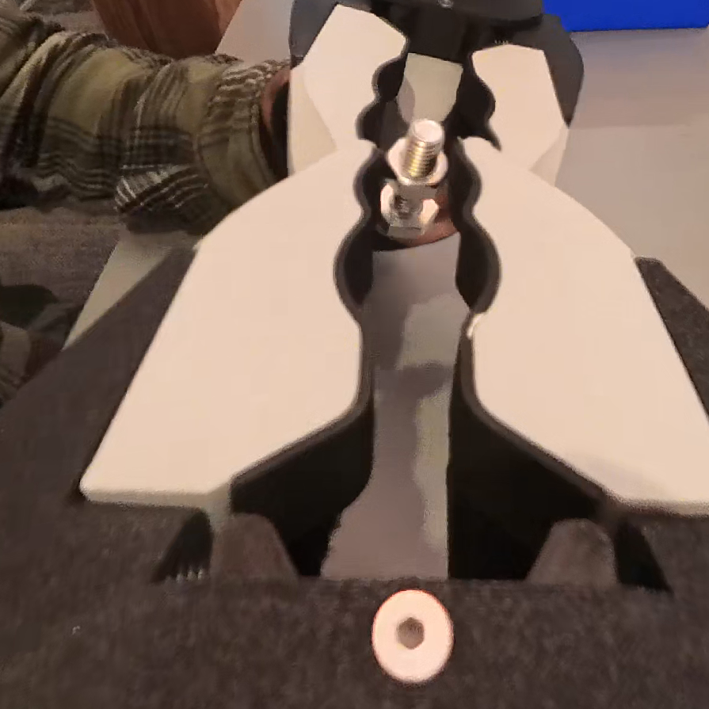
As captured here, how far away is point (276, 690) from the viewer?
0.054 meters

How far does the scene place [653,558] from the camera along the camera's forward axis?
6.3 cm

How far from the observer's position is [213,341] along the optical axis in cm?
8.3

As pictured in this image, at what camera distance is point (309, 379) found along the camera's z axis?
0.078 m

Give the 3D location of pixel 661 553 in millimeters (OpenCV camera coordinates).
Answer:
(29, 17, 63)

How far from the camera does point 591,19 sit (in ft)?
1.410

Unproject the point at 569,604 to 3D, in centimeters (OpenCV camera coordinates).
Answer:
(1.8, 1.9, 5.6)

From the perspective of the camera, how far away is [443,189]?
5.45 inches

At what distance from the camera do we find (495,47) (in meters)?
0.192

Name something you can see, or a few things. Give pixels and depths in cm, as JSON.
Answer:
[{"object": "nut", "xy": [414, 163], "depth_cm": 13.3}]

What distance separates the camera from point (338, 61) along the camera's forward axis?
0.576 feet
